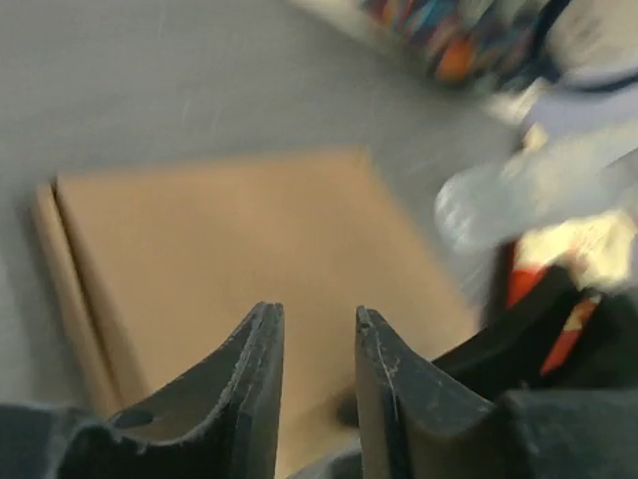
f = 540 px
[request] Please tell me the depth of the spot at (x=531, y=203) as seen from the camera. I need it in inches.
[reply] 16.1 inches
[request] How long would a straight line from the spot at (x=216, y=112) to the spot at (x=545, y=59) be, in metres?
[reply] 0.247 metres
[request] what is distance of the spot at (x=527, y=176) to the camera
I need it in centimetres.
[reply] 40.5 centimetres
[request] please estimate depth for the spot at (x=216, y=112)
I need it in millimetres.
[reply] 340 millimetres
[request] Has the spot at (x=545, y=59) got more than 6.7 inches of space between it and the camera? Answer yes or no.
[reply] Yes
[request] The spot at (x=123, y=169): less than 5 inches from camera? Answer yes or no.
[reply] No
